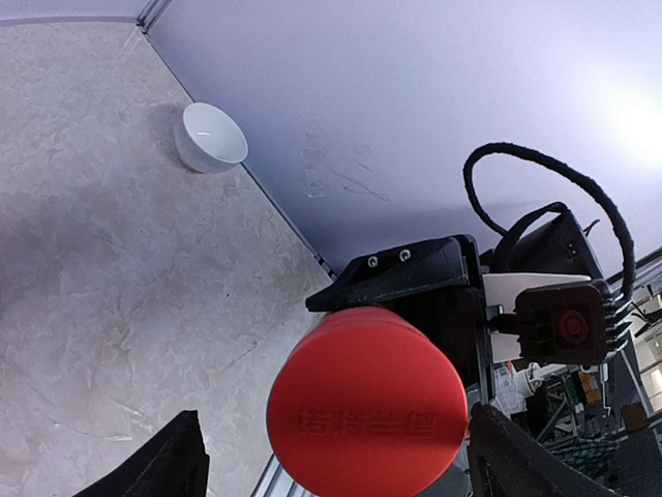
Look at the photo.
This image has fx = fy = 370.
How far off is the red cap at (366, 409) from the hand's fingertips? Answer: 0.020 m
